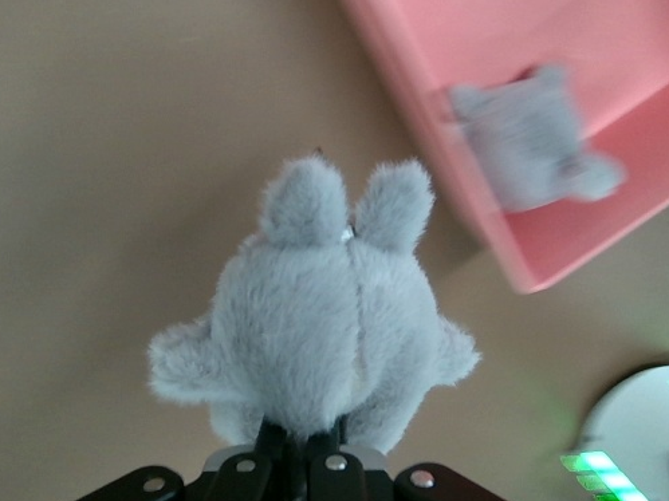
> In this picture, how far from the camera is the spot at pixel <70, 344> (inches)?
15.1 inches
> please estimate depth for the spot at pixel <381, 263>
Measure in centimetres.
14.3 centimetres
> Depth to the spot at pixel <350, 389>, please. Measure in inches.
5.2 inches
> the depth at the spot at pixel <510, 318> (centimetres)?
48.3 centimetres
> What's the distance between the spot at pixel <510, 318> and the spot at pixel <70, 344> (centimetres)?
37.1 centimetres
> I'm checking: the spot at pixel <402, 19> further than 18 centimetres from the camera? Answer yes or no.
Yes
